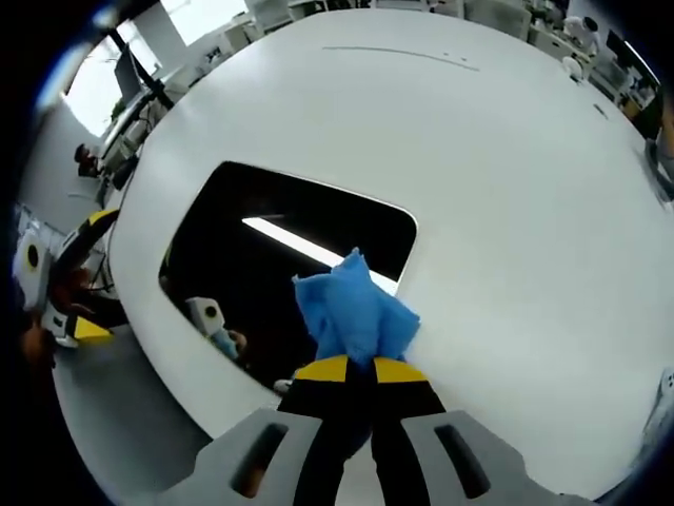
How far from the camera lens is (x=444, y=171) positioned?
6.64 inches

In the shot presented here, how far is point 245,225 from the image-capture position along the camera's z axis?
0.176m

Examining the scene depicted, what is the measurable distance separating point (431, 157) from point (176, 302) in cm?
27.8

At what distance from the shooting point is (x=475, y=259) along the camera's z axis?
14.4cm

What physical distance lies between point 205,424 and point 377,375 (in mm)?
188

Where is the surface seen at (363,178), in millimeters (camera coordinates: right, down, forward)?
(11, -66, 177)

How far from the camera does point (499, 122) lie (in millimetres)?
179

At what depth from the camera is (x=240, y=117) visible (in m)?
0.248

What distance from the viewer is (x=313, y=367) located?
94mm

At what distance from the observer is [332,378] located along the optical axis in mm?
83

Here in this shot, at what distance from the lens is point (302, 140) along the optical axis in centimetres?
20.4

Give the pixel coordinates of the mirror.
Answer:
[263,264]

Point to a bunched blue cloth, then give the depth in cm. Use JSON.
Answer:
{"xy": [353, 311], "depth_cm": 11.5}

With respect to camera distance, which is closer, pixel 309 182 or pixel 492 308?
pixel 492 308

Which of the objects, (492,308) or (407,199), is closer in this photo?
(492,308)

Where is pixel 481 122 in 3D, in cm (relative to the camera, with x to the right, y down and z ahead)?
(14.6, -15.1, 18.2)

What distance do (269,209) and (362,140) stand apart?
0.108 metres

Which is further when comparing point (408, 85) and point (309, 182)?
point (408, 85)

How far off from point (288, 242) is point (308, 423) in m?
0.130
